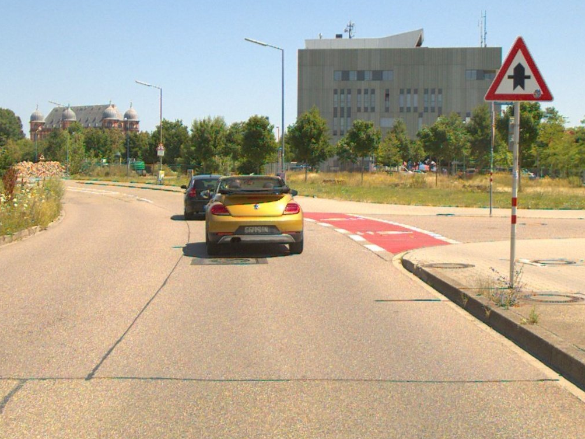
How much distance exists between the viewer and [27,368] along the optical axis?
7238 millimetres

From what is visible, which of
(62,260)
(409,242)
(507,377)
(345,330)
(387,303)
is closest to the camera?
(507,377)

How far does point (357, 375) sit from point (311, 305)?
3638 mm

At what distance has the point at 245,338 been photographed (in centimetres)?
854

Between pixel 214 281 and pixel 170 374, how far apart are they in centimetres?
598

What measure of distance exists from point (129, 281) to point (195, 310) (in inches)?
113

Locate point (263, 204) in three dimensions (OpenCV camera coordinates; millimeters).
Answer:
(-516, -251, 16576)

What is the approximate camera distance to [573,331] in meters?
8.24

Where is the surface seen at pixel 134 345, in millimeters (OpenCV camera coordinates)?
(-1369, 1037, 8163)

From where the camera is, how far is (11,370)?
23.2 feet

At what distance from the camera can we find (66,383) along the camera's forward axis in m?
6.73

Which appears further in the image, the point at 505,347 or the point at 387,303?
the point at 387,303

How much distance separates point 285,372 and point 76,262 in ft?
30.8

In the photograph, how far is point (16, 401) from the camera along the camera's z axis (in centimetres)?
625

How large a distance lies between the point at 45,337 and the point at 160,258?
315 inches

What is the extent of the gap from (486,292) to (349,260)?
4.97 m

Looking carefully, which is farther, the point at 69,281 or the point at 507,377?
the point at 69,281

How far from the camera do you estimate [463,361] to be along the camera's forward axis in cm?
766

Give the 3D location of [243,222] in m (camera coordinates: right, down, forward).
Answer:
(-0.85, 0.04, 16.38)

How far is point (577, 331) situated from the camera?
26.8ft

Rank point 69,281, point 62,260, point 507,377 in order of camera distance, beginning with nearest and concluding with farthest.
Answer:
1. point 507,377
2. point 69,281
3. point 62,260

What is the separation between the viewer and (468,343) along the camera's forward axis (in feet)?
27.6

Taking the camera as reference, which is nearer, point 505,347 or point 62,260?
point 505,347
